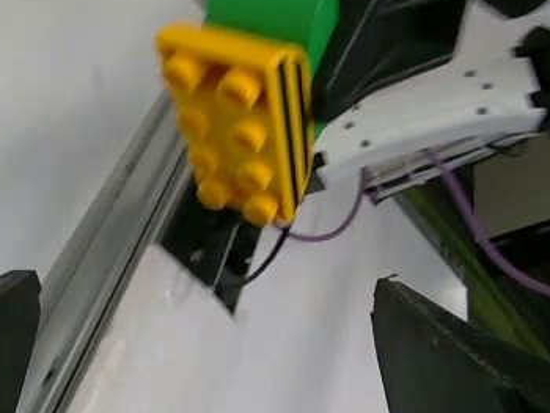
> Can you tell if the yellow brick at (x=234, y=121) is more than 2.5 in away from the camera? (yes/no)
Yes.
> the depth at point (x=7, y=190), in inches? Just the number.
19
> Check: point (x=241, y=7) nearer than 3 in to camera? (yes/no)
No.
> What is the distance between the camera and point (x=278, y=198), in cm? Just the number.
18
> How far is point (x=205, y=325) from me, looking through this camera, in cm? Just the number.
60
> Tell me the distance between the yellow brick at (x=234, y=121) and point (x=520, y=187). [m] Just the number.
3.91
